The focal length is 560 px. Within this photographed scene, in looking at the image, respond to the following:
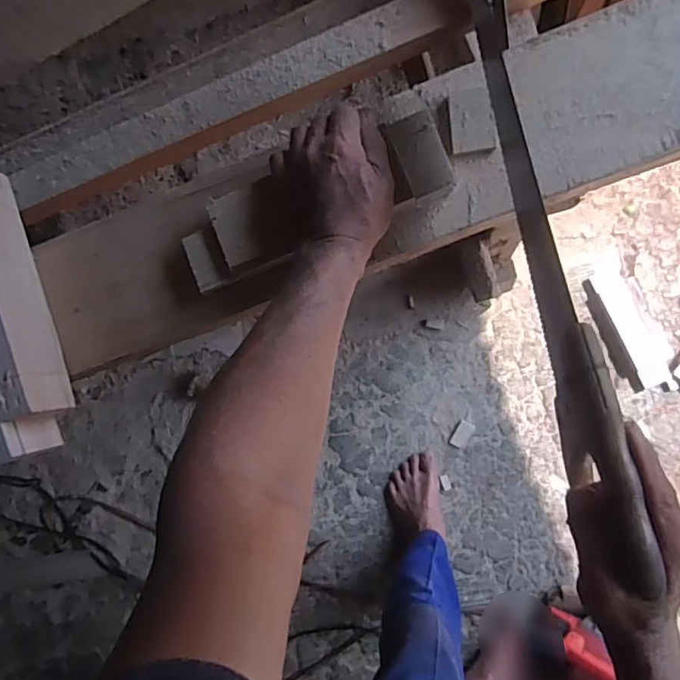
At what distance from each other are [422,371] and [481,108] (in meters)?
0.739

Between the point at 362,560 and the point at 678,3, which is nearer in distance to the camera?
the point at 678,3

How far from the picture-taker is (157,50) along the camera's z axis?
1153 mm

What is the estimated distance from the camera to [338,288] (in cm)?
41.1

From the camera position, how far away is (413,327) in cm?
118.1

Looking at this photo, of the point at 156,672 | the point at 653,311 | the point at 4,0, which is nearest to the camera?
the point at 156,672

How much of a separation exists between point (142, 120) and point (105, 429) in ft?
2.739

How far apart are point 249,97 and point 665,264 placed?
35.86 inches

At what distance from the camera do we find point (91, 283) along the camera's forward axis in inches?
22.27

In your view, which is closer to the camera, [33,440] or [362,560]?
[33,440]

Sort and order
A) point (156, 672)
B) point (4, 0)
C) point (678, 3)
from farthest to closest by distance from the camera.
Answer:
point (4, 0), point (678, 3), point (156, 672)

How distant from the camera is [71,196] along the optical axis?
0.646m

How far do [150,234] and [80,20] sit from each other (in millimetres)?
331

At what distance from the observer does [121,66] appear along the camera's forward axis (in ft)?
3.792

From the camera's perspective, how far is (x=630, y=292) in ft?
3.583

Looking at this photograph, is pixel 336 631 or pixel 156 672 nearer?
pixel 156 672

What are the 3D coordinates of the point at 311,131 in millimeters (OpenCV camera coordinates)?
(-23, -172, 468)

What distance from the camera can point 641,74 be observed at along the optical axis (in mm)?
479

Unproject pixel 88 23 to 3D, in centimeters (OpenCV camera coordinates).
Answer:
(-30.3, -38.1, 68.9)

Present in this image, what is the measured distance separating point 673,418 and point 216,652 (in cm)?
113.5

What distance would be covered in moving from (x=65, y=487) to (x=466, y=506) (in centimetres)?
89.5

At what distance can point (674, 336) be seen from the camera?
1.097m

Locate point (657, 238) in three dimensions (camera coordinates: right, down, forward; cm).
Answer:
(63.9, -20.2, 112.2)
